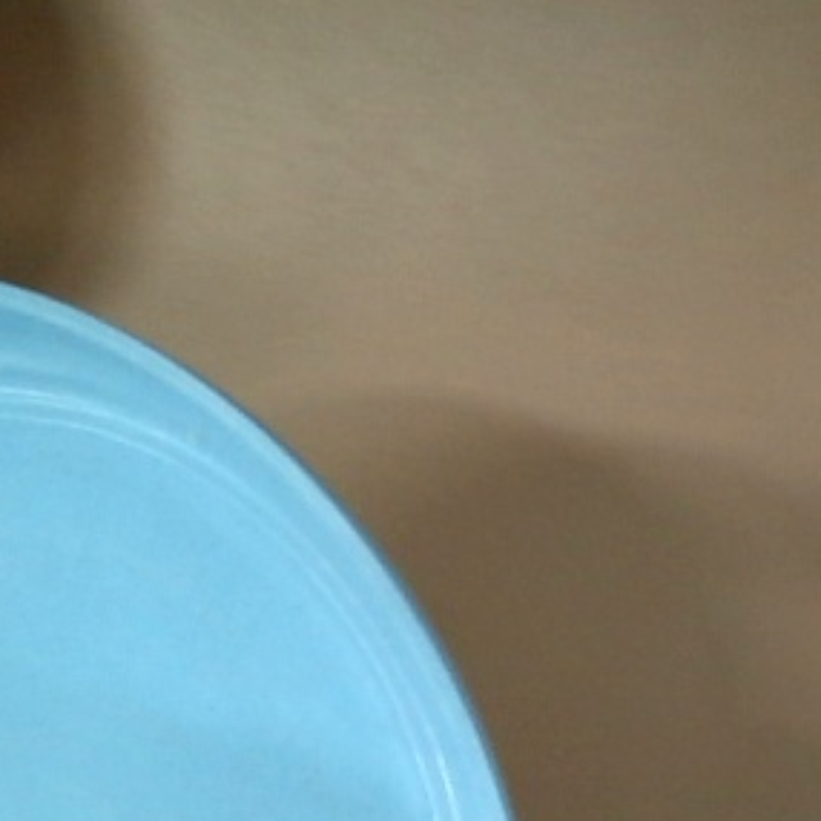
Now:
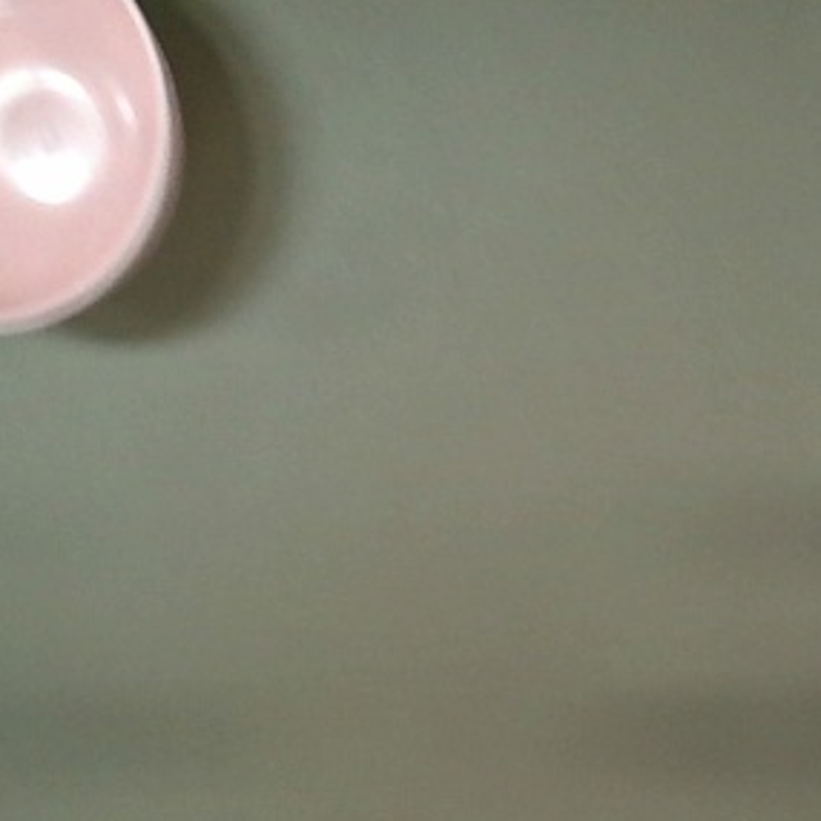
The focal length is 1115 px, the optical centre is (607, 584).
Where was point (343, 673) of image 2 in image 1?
hidden
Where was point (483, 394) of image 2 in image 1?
hidden
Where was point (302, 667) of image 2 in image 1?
hidden
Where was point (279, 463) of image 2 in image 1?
hidden
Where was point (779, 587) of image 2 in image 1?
out of view
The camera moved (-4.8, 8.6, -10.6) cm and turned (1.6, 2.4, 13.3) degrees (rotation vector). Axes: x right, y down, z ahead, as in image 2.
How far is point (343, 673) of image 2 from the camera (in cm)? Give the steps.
Same point in image 1: hidden, so can't triangulate
Estimated depth ≈ 45.0 cm
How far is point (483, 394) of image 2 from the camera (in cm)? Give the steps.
Same point in image 1: hidden, so can't triangulate
Estimated depth ≈ 42.4 cm
